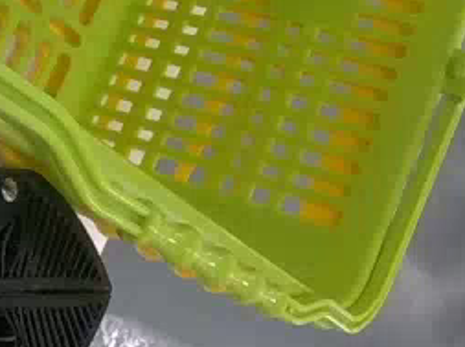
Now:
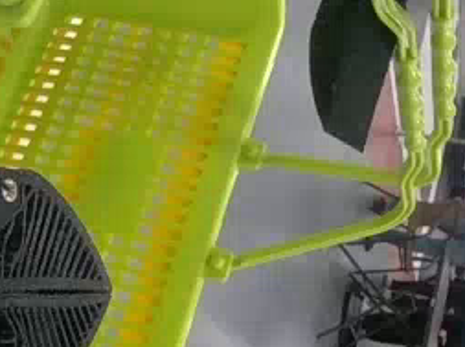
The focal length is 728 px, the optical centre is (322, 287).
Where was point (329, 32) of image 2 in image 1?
out of view
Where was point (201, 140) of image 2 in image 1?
out of view
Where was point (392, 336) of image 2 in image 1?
out of view
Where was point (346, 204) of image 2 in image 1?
out of view
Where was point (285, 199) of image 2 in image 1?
out of view
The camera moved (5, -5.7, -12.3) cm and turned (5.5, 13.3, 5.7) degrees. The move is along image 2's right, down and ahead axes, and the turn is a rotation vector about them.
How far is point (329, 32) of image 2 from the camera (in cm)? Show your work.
Same point in image 1: out of view, so can't triangulate
Estimated depth ≈ 29.9 cm
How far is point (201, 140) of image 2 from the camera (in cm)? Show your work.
Same point in image 1: out of view, so can't triangulate
Estimated depth ≈ 50.9 cm
